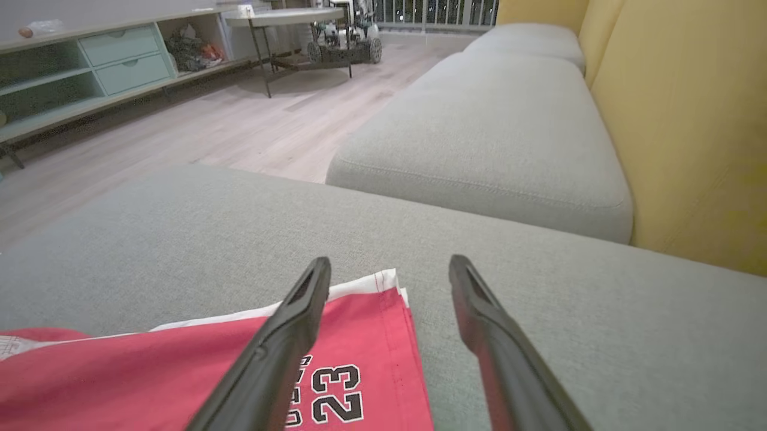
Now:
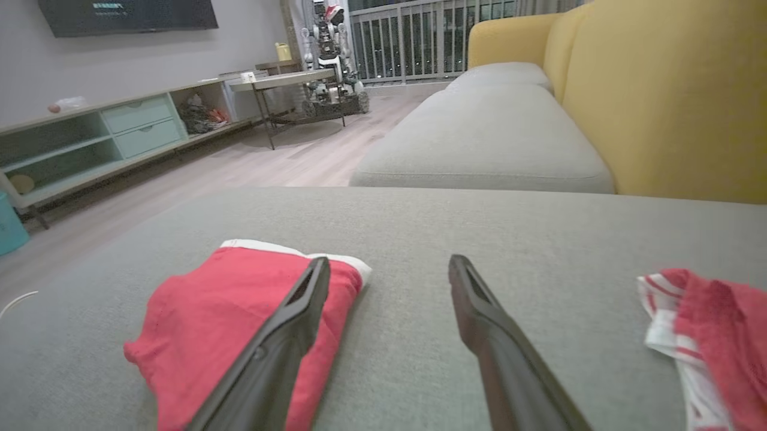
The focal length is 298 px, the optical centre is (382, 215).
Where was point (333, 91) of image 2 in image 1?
[343, 34]
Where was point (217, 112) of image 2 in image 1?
[212, 48]
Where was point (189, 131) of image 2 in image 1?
[180, 68]
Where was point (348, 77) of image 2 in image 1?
[361, 19]
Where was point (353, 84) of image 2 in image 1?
[366, 28]
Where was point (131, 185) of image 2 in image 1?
[116, 124]
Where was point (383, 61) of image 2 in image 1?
[403, 2]
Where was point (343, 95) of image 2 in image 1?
[354, 40]
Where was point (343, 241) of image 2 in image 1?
[272, 298]
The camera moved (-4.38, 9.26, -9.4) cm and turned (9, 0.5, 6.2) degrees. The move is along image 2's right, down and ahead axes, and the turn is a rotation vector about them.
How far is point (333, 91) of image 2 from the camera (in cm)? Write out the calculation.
Match in image 1: (343, 34)
Lens distortion: small
Corrected for the turn = (343, 34) rotated by (-9, -0.5, -6.2) degrees = (328, 98)
Parallax in y = 98 - 91 = 7 px, too small to triangulate
Depth by eye ≈ 278.6 cm
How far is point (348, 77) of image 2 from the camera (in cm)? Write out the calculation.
Match in image 1: (361, 19)
Lens distortion: small
Corrected for the turn = (361, 19) rotated by (-9, -0.5, -6.2) degrees = (343, 83)
Parallax in y = 83 - 77 = 6 px, too small to triangulate
Depth by eye ≈ 276.4 cm
